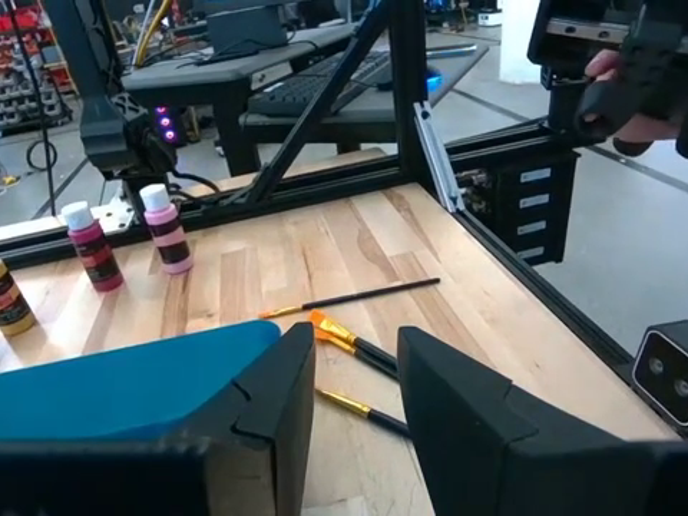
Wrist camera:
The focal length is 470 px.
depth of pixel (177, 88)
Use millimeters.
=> Pixel (177, 88) sits about 887 millimeters away.
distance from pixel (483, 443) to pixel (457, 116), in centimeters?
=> Around 358.7 centimeters, point to point.
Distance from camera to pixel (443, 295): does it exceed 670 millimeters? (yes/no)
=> no
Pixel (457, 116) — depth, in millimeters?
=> Its depth is about 3404 millimeters.
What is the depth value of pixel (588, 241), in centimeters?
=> Estimated at 197.5 centimeters.
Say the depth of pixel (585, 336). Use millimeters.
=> It's about 355 millimeters away.
